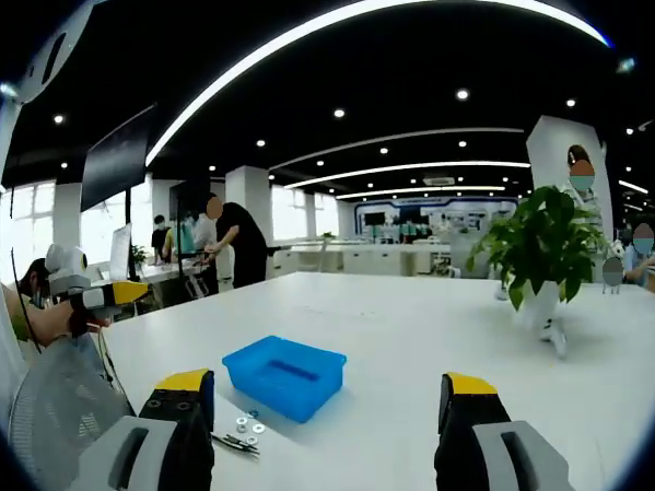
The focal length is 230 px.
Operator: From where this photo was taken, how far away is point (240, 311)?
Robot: 64.3 cm
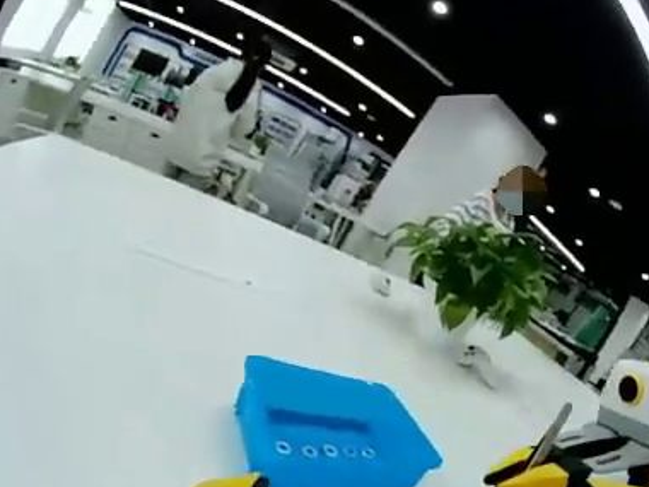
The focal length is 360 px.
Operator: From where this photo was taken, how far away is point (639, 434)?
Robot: 16.4 cm
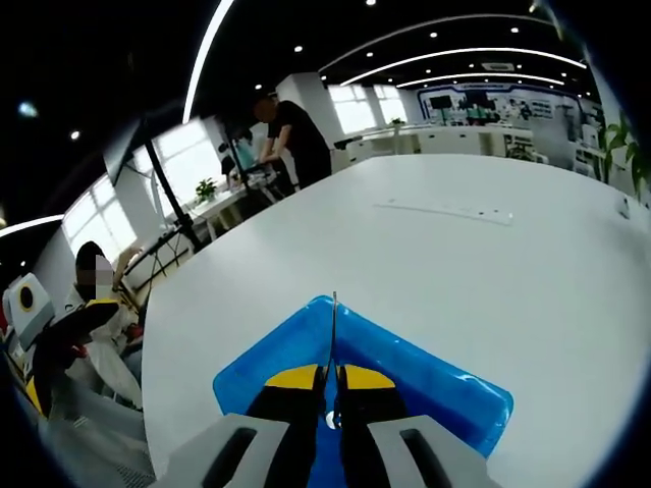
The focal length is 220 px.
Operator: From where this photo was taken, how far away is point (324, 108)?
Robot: 358.7 cm
